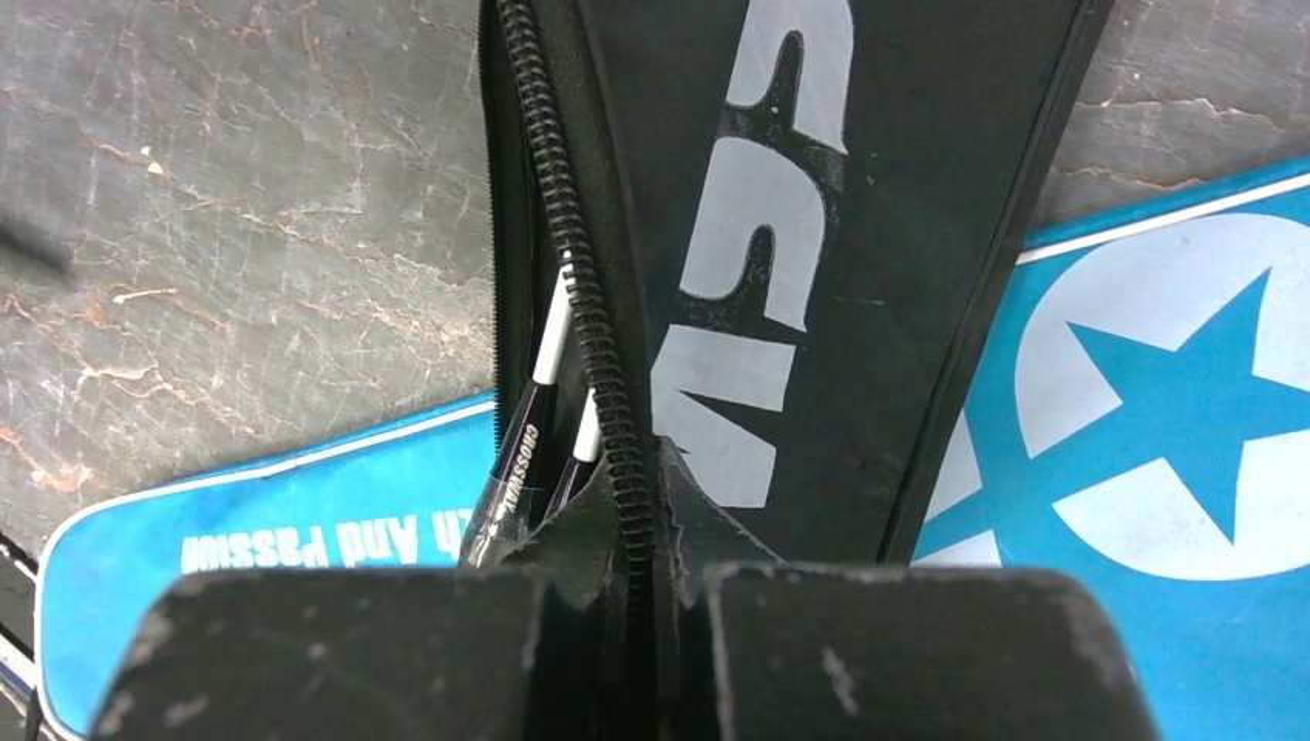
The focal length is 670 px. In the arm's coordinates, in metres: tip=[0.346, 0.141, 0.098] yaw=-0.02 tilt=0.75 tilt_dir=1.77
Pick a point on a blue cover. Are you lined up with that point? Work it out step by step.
Blue cover: at (1125, 471)
Where the gripper would land, going straight down: (685, 395)
Offset right in the image ≈ 0.130 m
Offset up in the image ≈ -0.019 m
Image right, in the arm's axes = (cos(yaw), sin(yaw)) = (cos(-0.02), sin(-0.02)) = (1.000, -0.020)
Image up, in the arm's axes = (-sin(yaw), cos(yaw)) = (0.020, 1.000)
Move = offset right × image right + offset up × image up = 0.130 × (1.000, -0.020) + (-0.019) × (0.020, 1.000) = (0.130, -0.022) m
New position = tip + move = (0.346, 0.141) + (0.130, -0.022) = (0.476, 0.119) m
Distance to move = √(0.130² + (-0.022)²) = 0.132 m
Lined up (within 0.02 m)? 0.132 ≥ 0.02, so no
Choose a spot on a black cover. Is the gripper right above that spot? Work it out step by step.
Black cover: at (834, 130)
Where the gripper would land, going straight down: (685, 395)
Offset right in the image ≈ 0.042 m
Offset up in the image ≈ 0.080 m
Image right, in the arm's axes = (cos(yaw), sin(yaw)) = (cos(-0.02), sin(-0.02)) = (1.000, -0.020)
Image up, in the arm's axes = (-sin(yaw), cos(yaw)) = (0.020, 1.000)
Move = offset right × image right + offset up × image up = 0.042 × (1.000, -0.020) + 0.080 × (0.020, 1.000) = (0.044, 0.079) m
New position = tip + move = (0.346, 0.141) + (0.044, 0.079) = (0.390, 0.220) m
Distance to move = √(0.044² + 0.079²) = 0.090 m
Lined up (within 0.02 m)? 0.090 ≥ 0.02, so no
